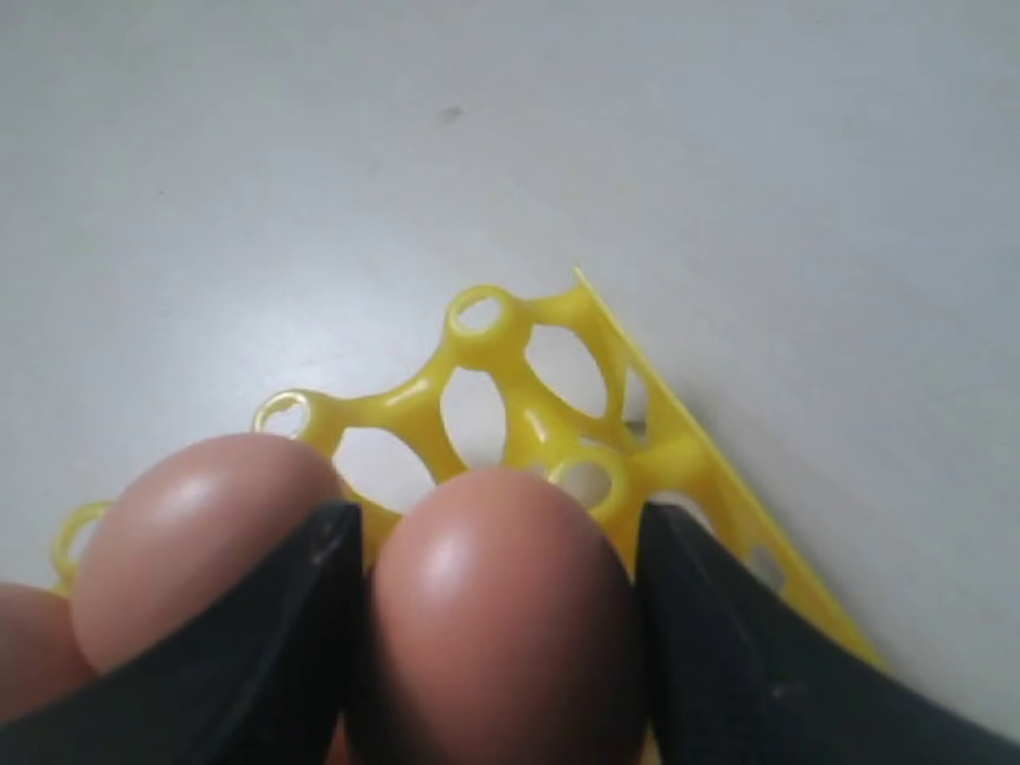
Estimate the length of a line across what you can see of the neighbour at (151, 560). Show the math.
True span ~ 4.9 cm
Opposite edges: (73, 625), (294, 441)
Span in the image = sqrt((294 - 73)**2 + (625 - 441)**2) = 288 px
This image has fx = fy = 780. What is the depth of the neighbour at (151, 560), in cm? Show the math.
Depth = focal length * true span / span in the image = 780 * 4.9 / 288 = 13.3 cm
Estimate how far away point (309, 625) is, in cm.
9.0
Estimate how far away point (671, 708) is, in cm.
10.0
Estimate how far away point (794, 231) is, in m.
0.218
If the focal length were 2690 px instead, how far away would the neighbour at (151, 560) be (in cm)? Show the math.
Depth = focal length * true span / span in the image = 2690 * 4.9 / 288 = 45.8 cm
